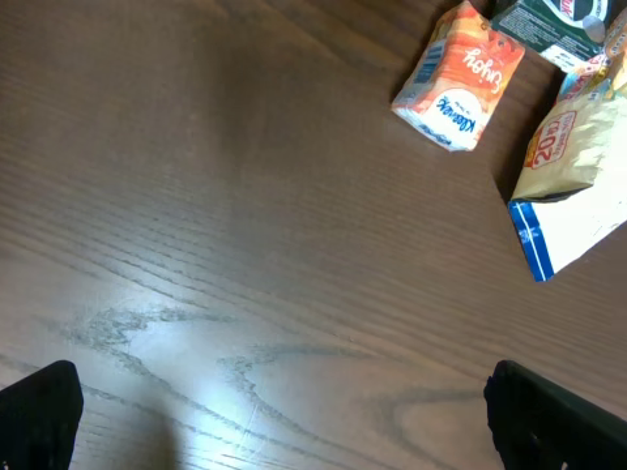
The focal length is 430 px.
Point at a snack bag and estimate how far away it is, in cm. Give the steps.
Pixel: (447, 99)
Endpoints: (423, 56), (500, 99)
Span in pixels = sqrt((500 - 423)^2 + (99 - 56)^2) = 88 px
True span ≈ 5.3 cm
Depth = focal length * true span / span in pixels = 430 * 5.3 / 88 = 25.9 cm
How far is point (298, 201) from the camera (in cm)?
27.8
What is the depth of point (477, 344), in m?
0.314
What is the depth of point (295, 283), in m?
0.286
